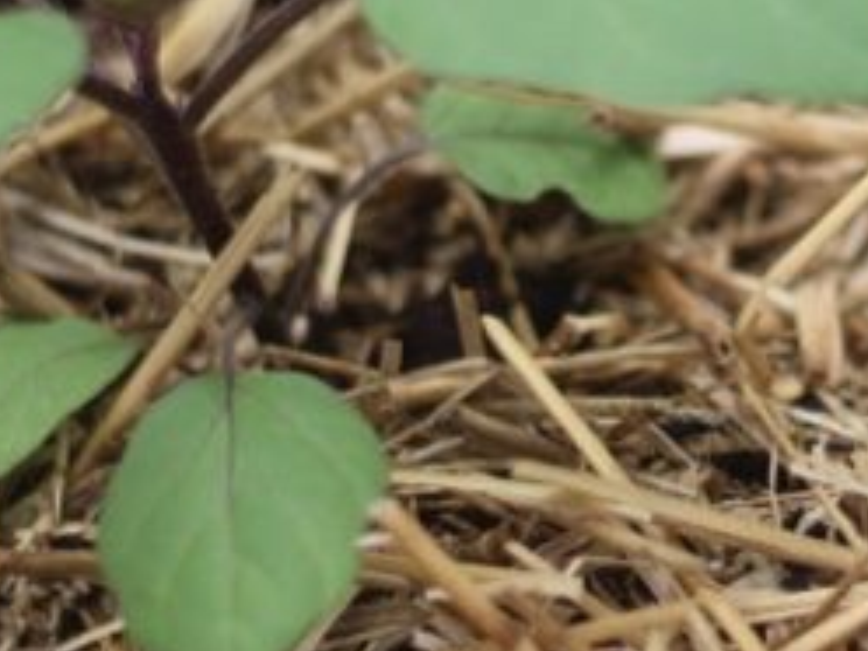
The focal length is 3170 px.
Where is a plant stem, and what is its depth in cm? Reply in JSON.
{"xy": [180, 155], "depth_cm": 63.6}
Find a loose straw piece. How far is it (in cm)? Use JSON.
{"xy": [187, 320], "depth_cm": 66.0}
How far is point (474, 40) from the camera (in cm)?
54.7
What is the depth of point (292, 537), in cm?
57.8
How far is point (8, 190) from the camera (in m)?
0.714
